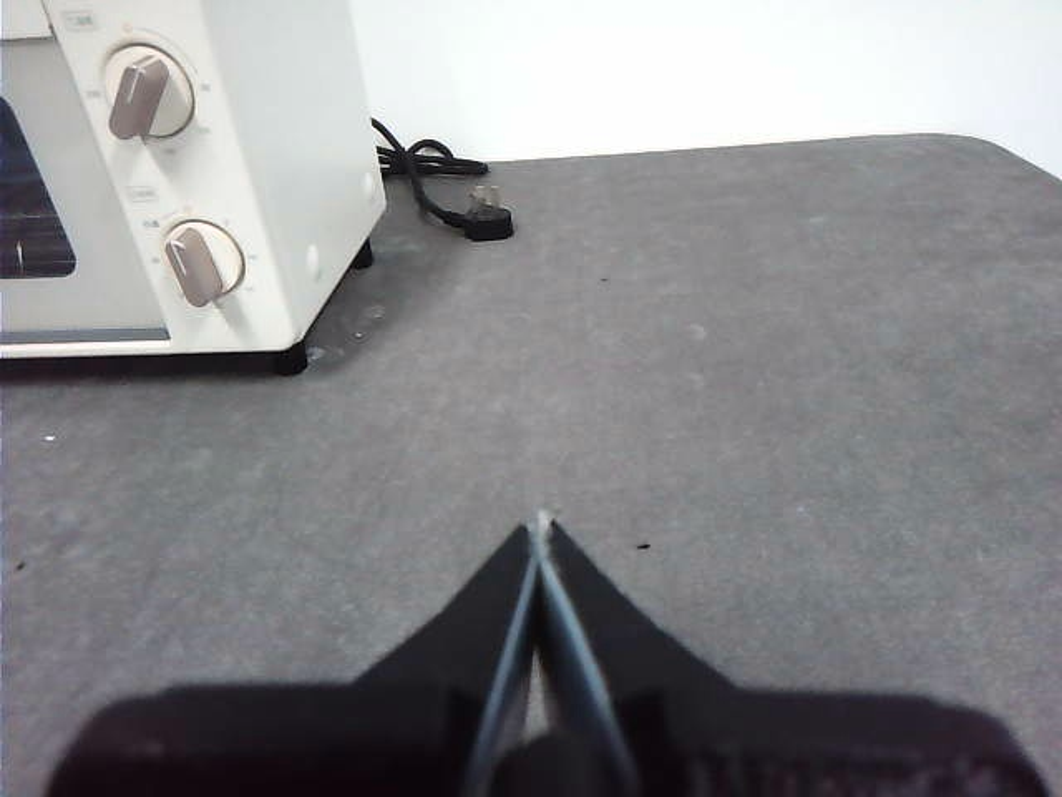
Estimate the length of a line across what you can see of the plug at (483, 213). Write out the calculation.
True span: about 3.3 cm
Opposite edges: (467, 213), (510, 213)
Span in the image = 510 - 467 = 43 px
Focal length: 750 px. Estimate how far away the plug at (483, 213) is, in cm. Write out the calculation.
Distance from the camera = focal length * true span / span in the image = 750 * 3.3 / 43 = 57.6 cm
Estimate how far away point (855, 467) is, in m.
0.322
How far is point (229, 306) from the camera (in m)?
0.363
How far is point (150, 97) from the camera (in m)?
0.304
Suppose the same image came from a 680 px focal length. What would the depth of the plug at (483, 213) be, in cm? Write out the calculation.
Distance from the camera = focal length * true span / span in the image = 680 * 3.3 / 43 = 52.2 cm
